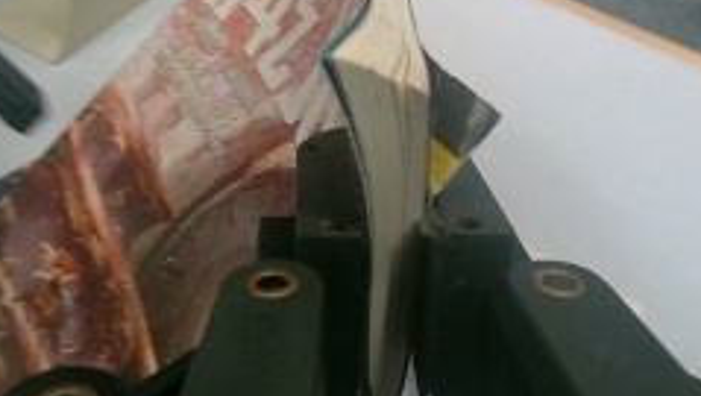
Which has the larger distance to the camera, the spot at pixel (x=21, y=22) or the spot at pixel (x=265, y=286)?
My answer is the spot at pixel (x=21, y=22).
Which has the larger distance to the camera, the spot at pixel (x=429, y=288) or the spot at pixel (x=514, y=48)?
My answer is the spot at pixel (x=514, y=48).
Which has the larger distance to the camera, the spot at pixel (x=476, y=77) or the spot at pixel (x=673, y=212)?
My answer is the spot at pixel (x=476, y=77).
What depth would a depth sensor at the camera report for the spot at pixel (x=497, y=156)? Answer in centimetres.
34.7 cm or so.
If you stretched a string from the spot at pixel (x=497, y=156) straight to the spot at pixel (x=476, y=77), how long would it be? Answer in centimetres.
It comes to 6.4 cm.
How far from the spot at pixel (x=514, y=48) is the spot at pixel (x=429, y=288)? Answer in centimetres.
35.6 cm
